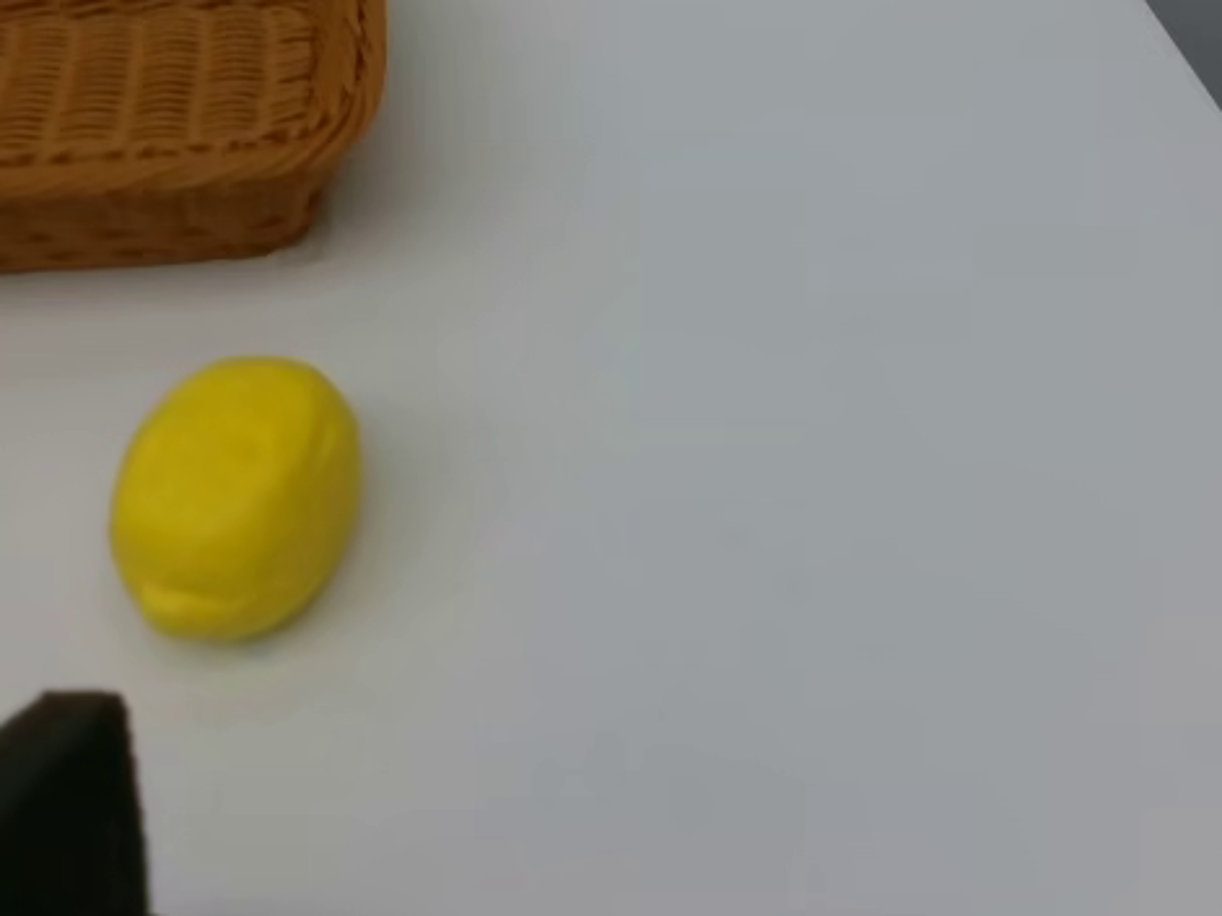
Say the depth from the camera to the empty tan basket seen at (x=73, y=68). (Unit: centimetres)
61.7
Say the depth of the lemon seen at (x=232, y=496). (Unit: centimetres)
40.3
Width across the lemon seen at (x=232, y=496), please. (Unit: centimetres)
6.7
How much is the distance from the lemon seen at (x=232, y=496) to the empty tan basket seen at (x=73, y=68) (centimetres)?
28.6
